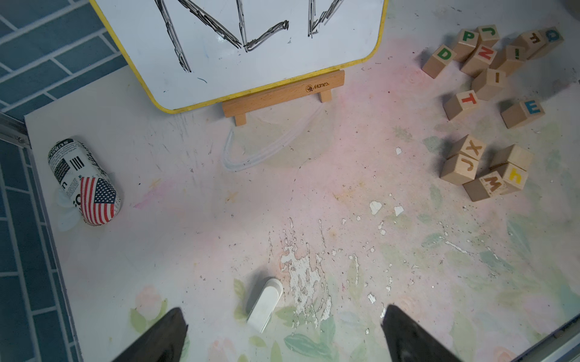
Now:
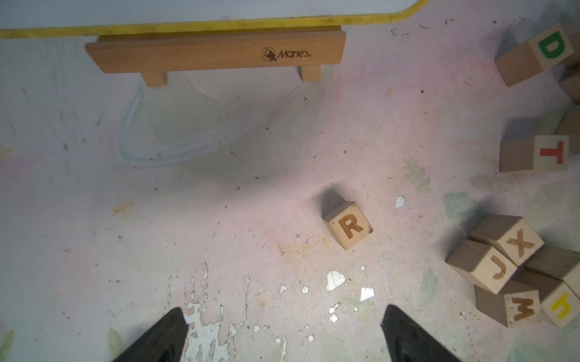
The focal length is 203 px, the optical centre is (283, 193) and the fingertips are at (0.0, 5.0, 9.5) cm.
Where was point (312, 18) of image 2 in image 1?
[325, 69]
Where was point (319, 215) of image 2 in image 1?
[353, 170]
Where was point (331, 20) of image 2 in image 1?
[334, 68]
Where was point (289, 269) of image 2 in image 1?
[344, 207]
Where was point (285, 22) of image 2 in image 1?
[312, 74]
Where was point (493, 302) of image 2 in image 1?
[476, 187]
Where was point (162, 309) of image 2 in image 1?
[267, 256]
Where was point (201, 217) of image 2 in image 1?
[281, 190]
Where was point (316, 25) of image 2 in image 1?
[328, 72]
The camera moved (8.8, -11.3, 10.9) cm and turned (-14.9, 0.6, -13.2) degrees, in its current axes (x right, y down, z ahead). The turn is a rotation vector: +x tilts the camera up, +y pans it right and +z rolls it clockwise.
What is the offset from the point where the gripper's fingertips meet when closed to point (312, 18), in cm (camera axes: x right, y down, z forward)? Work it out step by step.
Match in image 1: (325, 69)
Lens distortion: small, but non-square pixels can throw off triangulation
Estimated depth ≈ 14.5 cm
Right of the camera ≈ 2.1 cm
Down from the camera ≈ -11.7 cm
Offset = (right, down, depth) - fingertips = (2.1, -11.7, 14.5) - (0.0, 5.0, 9.5) = (2.1, -16.7, 5.0) cm
Is that point where the fingertips would close? no
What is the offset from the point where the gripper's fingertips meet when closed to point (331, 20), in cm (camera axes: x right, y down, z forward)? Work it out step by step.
Match in image 1: (334, 68)
Lens distortion: small, but non-square pixels can throw off triangulation
Estimated depth ≈ 14.6 cm
Right of the camera ≈ 3.5 cm
Down from the camera ≈ -11.7 cm
Offset = (right, down, depth) - fingertips = (3.5, -11.7, 14.6) - (0.0, 5.0, 9.5) = (3.5, -16.7, 5.1) cm
Is that point where the fingertips would close? no
